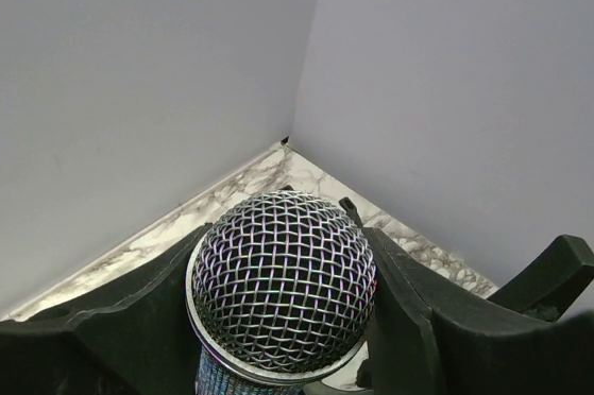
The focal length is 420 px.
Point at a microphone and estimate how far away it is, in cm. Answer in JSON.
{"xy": [281, 282], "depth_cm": 9.6}
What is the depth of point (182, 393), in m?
0.105
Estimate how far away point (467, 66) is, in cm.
56.6
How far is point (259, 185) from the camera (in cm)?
71.4
